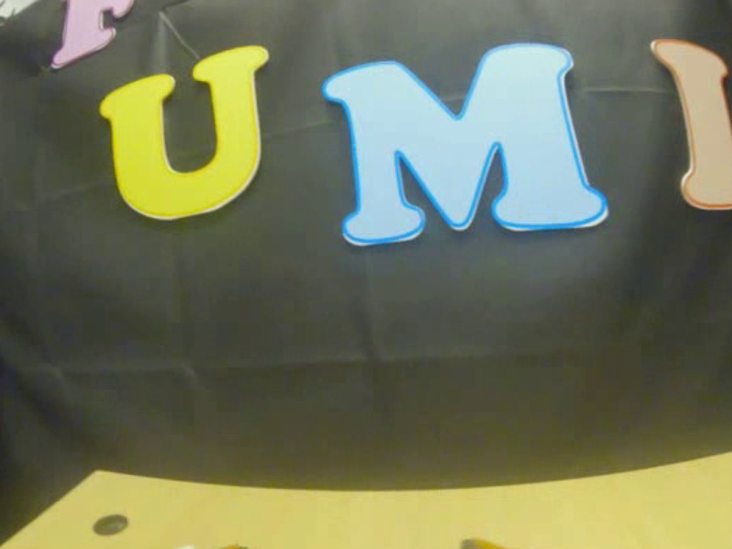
camera to pixel (694, 370) longer than camera to the tabletop near (365, 531)? Write 1 for yes and 0 for no. 1
Is pixel (168, 182) in excess of 290 mm from the lens? Write 1 for yes and 0 for no. 1
Pixel (400, 192): less than 260 mm from camera? Write 1 for yes and 0 for no. 0
Between pixel (400, 192) and the tabletop near (365, 531), what's the distance? I'd say 504 mm.
Depth estimate for pixel (130, 215), please. The camera is 684 mm from pixel (130, 215).
Estimate the camera's range to pixel (320, 32). Pixel (320, 32) sits about 632 mm away.
For this image, determine the depth of pixel (653, 331). The depth is 541 mm.
